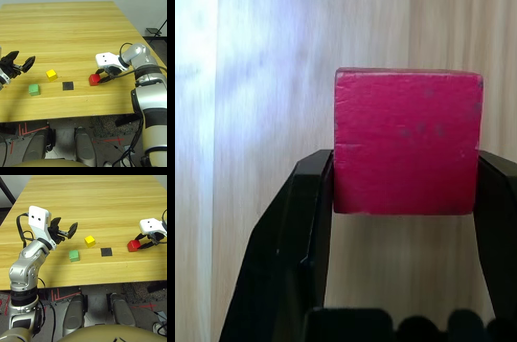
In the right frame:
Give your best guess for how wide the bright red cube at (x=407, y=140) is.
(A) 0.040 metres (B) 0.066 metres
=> (A)
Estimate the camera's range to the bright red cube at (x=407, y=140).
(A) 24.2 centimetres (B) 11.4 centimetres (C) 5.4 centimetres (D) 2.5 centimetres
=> (B)
